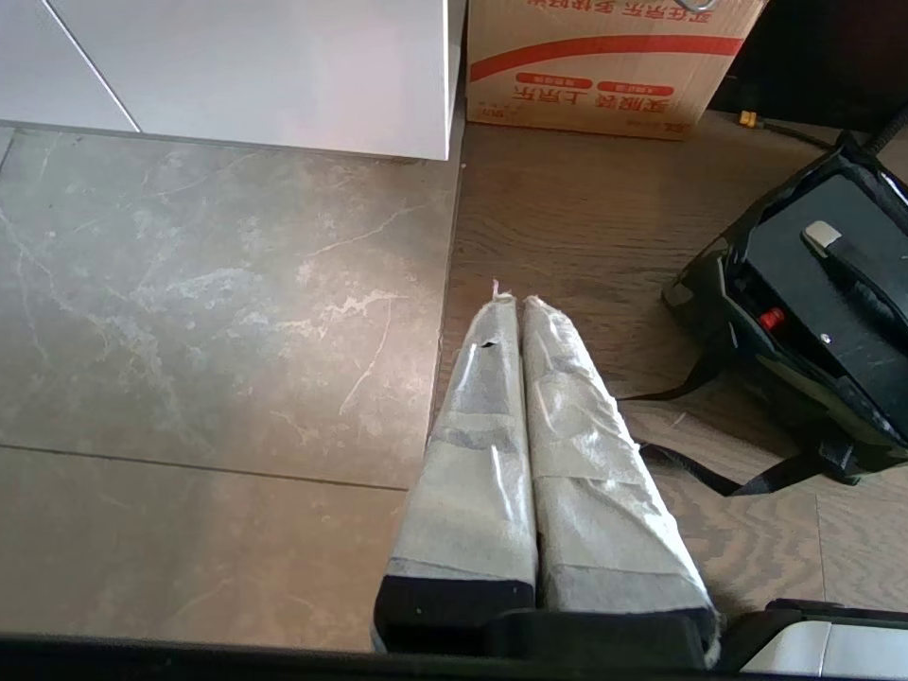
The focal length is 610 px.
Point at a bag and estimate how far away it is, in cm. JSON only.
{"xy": [704, 283], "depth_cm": 63.7}
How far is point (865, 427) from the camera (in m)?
0.545
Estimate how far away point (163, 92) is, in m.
0.614
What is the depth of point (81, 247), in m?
0.750
